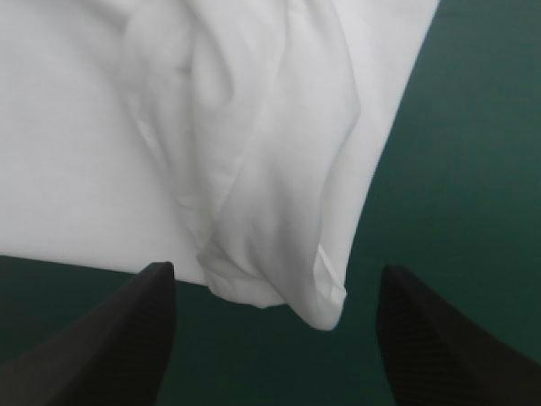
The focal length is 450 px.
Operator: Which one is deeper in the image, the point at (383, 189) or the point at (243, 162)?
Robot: the point at (383, 189)
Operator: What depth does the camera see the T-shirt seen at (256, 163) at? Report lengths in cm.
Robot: 14.6 centimetres
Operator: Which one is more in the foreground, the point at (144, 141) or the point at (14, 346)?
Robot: the point at (144, 141)
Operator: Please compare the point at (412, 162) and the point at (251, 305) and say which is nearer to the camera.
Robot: the point at (412, 162)
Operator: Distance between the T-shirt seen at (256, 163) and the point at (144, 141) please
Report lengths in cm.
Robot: 6.8 centimetres
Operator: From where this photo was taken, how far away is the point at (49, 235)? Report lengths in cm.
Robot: 21.0 centimetres
